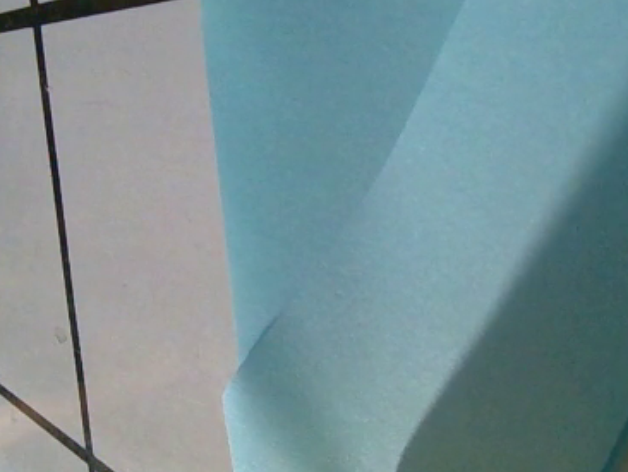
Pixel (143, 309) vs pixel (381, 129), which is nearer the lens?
Pixel (381, 129).
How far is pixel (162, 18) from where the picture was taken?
10.9 centimeters.
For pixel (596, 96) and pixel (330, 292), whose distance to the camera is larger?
Pixel (330, 292).
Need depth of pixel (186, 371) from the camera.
12.2 centimeters.
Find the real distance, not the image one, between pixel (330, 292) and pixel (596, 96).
4.3 centimeters.
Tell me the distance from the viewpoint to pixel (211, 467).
12.1 centimeters.
